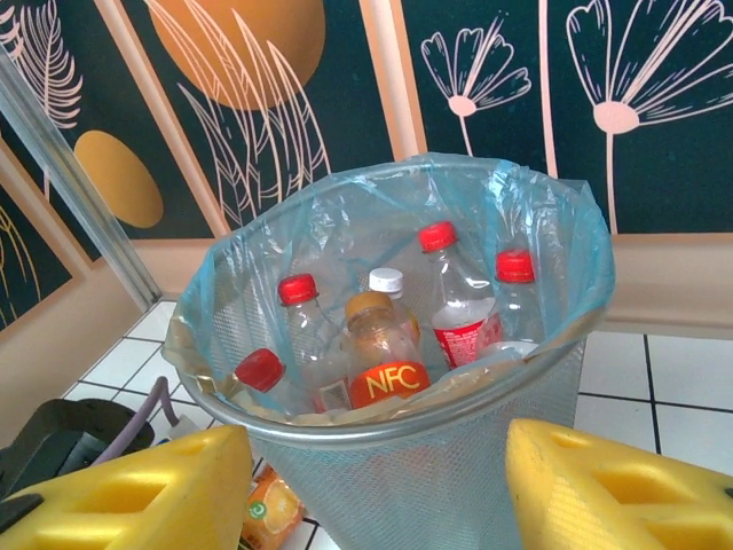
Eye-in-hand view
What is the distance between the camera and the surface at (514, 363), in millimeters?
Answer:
Depth: 181 millimeters.
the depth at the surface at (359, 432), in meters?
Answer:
It's roughly 0.177 meters from the lens.
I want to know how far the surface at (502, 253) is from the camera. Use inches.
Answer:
Maybe 12.7 inches.
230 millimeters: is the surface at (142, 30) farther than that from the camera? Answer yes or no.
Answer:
Yes
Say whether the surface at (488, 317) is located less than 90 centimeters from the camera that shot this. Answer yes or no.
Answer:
Yes
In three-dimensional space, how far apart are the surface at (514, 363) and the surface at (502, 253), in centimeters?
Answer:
roughly 15.6 centimeters
